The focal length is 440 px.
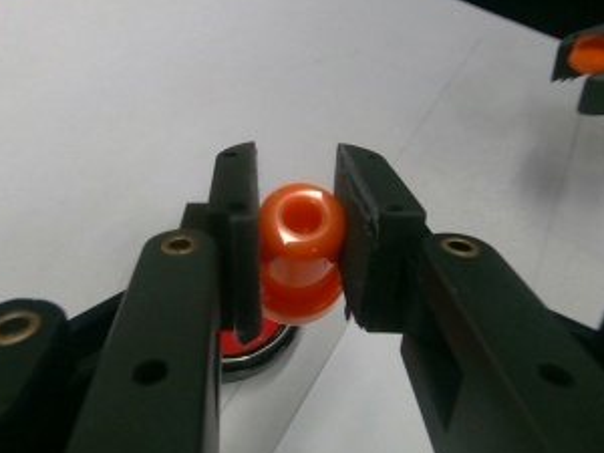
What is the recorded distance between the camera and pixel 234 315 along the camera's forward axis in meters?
0.08

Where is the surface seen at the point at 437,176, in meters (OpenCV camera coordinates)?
(0.079, -0.030, 0.262)

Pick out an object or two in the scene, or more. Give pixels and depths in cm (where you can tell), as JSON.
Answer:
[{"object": "worktop", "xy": [41, 133], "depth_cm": 21.4}, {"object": "black-rimmed red dish", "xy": [246, 347]}]

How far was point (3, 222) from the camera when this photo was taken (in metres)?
0.18

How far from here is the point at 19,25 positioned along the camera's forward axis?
268 mm

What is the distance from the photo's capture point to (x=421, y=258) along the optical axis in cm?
7.9

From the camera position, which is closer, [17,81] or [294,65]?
[17,81]

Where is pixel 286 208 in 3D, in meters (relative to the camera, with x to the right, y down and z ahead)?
(-0.004, -0.004, 0.100)

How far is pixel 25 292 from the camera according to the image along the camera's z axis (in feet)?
0.53

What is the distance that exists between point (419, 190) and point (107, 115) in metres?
0.18

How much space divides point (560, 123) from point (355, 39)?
16.3cm

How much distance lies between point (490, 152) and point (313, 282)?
0.752ft

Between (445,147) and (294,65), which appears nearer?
(445,147)

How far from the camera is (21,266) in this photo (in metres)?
0.17

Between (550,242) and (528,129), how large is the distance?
104 mm

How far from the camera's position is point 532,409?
1.90 inches

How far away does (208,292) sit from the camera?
2.49 inches

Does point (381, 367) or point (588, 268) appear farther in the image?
point (588, 268)
